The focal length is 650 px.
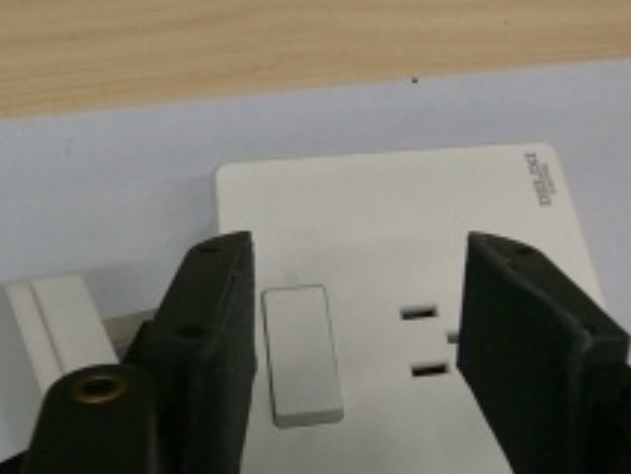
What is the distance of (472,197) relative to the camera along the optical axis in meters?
0.152

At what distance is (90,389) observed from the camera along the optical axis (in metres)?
0.074

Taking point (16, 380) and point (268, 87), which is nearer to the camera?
point (16, 380)

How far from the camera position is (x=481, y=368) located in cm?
10.0

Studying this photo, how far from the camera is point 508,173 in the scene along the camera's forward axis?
156 millimetres

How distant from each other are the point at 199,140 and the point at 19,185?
50 mm

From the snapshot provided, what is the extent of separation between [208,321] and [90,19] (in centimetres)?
18.4

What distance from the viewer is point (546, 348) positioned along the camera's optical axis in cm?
8.2

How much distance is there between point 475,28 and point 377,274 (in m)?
0.136

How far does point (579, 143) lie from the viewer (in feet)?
0.628

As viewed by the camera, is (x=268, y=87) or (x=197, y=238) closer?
(x=197, y=238)

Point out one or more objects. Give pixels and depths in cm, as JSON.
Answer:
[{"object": "flat white plastic power strip", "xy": [401, 416], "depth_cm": 12.8}, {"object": "small white block", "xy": [45, 333], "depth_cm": 12.0}, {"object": "white rocker switch", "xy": [303, 356], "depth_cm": 13.2}]

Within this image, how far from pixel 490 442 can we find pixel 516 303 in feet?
0.162

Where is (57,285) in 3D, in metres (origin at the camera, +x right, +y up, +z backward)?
(-0.051, -0.010, -0.128)

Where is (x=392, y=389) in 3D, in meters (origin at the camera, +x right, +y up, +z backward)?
(0.016, -0.031, -0.130)

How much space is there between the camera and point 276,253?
0.469 ft

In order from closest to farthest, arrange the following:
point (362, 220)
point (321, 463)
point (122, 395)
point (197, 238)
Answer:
1. point (122, 395)
2. point (321, 463)
3. point (362, 220)
4. point (197, 238)

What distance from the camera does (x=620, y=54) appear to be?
0.238m
